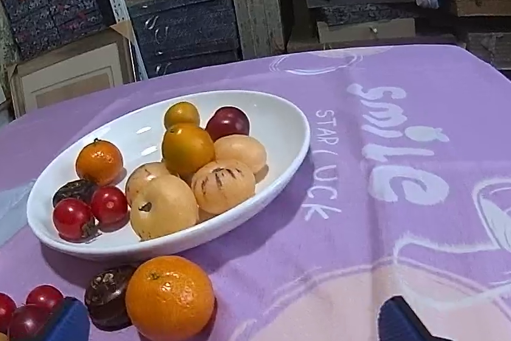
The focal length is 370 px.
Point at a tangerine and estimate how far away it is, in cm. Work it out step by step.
Location: (169, 297)
Opposite edges: (127, 311), (212, 286)
Size in the image = sqrt((212 - 127)^2 + (311 - 286)^2) = 89 px
Real size ≈ 4.6 cm
Distance = focal length * real size / size in the image = 370 * 4.6 / 89 = 19.1 cm
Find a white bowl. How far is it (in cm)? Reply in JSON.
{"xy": [277, 121], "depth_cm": 33.9}
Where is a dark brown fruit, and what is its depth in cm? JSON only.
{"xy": [104, 299], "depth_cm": 20.4}
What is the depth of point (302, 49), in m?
1.221
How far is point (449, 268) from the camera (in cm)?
19.2
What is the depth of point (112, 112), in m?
0.558
